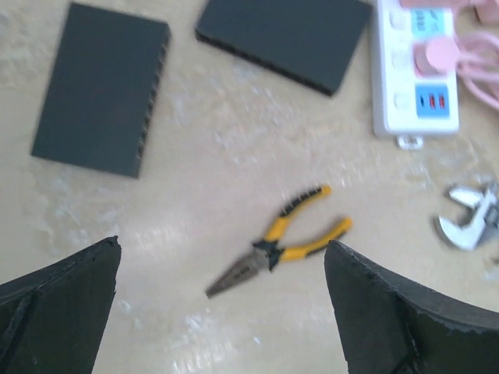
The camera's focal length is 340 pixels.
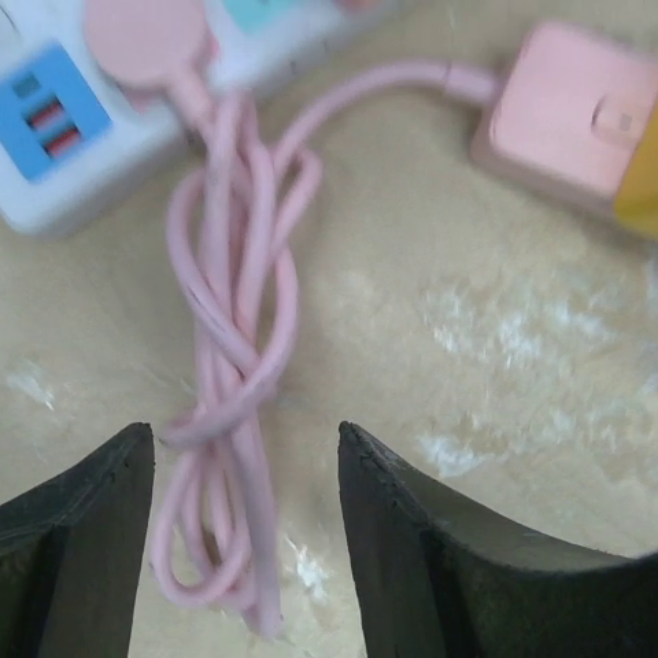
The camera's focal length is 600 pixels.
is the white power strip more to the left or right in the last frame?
left
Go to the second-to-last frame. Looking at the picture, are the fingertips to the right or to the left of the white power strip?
left
